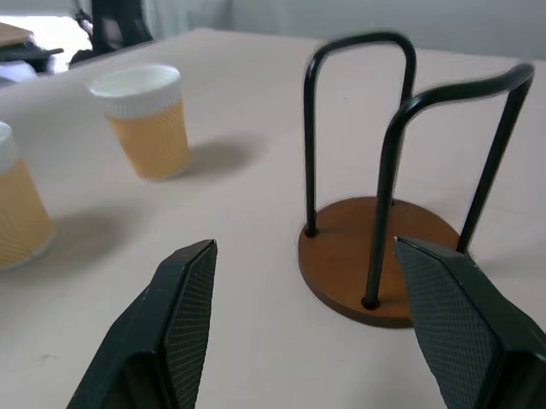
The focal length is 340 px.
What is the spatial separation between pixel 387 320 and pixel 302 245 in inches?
2.64

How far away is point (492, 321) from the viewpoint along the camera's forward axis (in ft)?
0.205

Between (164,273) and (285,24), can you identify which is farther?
(285,24)

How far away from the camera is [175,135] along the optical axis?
301mm

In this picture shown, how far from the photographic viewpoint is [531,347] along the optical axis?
5.8 centimetres

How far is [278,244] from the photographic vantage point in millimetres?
223

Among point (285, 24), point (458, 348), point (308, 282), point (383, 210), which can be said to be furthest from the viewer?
point (285, 24)

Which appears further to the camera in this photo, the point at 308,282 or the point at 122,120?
the point at 122,120

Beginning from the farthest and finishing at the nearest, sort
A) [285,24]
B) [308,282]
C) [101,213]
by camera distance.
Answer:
[285,24] > [101,213] > [308,282]

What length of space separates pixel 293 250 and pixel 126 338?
0.163 m

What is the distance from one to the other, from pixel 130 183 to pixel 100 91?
0.080 metres

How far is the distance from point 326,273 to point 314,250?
20 millimetres

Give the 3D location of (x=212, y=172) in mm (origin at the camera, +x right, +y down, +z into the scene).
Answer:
(-50, -28, 300)

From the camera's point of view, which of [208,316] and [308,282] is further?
[308,282]

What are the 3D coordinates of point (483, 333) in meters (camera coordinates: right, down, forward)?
(0.040, 0.024, 0.063)

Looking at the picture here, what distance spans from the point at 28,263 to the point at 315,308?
0.200 meters

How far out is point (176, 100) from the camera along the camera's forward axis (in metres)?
0.287

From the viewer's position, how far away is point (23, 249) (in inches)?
9.01

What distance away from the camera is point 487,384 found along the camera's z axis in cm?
6.2

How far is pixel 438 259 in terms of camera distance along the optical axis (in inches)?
3.14

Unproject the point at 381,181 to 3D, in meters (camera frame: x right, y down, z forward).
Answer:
(0.044, -0.009, 0.133)

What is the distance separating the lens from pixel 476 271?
0.074 metres

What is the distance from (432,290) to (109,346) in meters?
0.072
